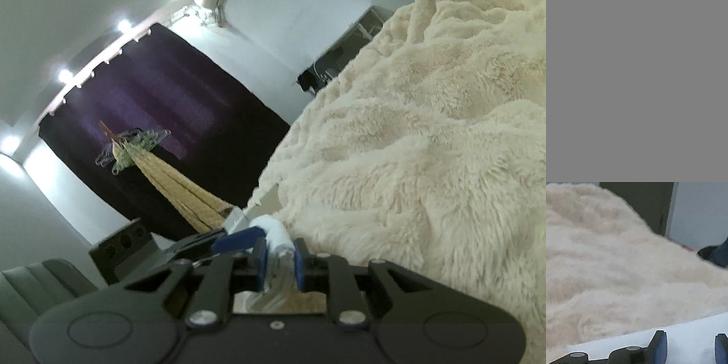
### What depth would a depth sensor at the camera report for the spot at pixel (617,190)?
(a) 1.12 m
(b) 4.82 m
(c) 2.32 m
(d) 9.99 m
c

### depth of the fluffy cream blanket seen at (562,255)
(a) 0.13 m
(b) 0.29 m
b

### Depth to the spot at pixel (675,262), please.
(a) 0.44 m
(b) 0.29 m
a

### Of the two, the spot at pixel (687,237) and the spot at pixel (588,190), which is closest to the camera?
(a) the spot at pixel (588,190)
(b) the spot at pixel (687,237)
a

### camera to the spot at pixel (694,230) distance pls
(a) 2.45 m
(b) 7.53 m
(c) 4.30 m
a

